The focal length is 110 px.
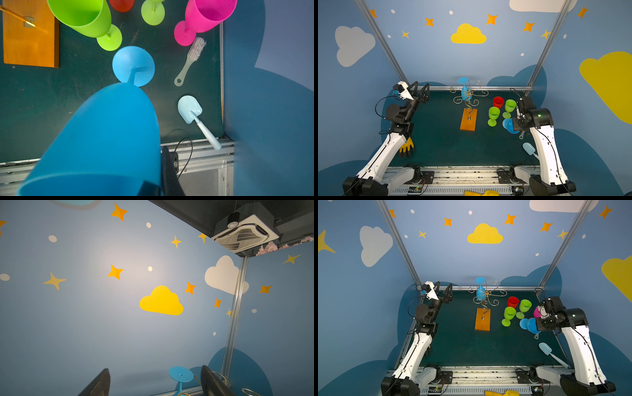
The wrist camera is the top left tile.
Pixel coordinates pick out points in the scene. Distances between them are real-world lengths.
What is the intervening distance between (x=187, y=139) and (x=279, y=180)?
0.235m

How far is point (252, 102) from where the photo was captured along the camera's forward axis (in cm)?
33.1

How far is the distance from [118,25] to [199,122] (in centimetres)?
39.1

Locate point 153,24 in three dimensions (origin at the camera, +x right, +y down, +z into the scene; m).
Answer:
(-0.013, -0.199, 0.350)

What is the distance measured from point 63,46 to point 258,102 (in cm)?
58.8

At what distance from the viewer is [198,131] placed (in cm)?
39.5

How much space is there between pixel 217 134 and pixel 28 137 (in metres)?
0.615

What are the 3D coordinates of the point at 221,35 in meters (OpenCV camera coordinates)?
(0.227, -0.185, 0.390)

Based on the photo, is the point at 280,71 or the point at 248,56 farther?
the point at 248,56

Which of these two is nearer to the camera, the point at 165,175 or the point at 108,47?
the point at 165,175

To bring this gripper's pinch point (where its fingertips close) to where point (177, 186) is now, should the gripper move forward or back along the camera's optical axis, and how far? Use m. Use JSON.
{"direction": "back", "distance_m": 0.037}

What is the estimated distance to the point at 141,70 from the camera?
0.584ft

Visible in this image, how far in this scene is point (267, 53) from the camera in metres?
0.286

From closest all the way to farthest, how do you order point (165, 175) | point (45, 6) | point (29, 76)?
point (165, 175)
point (45, 6)
point (29, 76)

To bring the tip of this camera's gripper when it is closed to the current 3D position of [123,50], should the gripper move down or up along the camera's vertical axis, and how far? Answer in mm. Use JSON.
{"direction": "up", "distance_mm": 108}

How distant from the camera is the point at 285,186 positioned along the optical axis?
0.869 ft

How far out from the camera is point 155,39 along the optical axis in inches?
14.00

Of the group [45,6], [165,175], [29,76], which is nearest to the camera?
[165,175]

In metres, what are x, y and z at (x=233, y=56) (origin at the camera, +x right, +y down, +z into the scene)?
(0.268, -0.114, 0.384)

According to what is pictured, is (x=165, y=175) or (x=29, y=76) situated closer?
(x=165, y=175)

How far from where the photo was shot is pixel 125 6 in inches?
13.18

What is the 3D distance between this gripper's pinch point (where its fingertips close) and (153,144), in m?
0.037

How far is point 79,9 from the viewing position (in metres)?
0.225

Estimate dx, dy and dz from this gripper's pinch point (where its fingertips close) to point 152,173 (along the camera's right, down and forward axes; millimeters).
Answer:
(-3, -14, -42)

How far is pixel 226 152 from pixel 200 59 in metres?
0.340

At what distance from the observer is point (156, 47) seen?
0.358 meters

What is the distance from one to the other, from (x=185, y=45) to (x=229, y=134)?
1.175 ft
